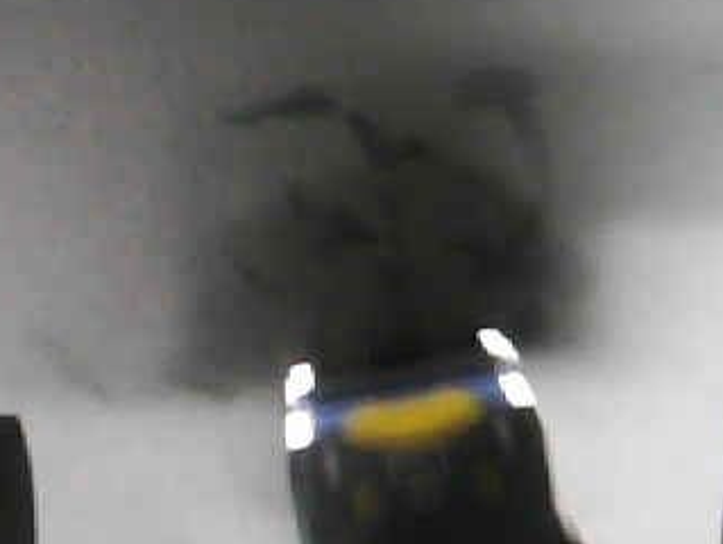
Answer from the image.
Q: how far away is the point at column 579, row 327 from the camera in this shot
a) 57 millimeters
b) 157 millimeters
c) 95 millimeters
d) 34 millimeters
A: b
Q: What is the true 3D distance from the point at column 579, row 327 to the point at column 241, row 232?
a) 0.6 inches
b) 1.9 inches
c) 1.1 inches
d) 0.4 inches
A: b
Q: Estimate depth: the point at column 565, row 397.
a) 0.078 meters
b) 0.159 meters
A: b
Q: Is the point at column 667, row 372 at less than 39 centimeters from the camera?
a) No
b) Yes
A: b
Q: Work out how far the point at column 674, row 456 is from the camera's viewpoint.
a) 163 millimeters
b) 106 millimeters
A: a
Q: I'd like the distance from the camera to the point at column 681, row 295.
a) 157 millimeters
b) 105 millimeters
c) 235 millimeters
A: a
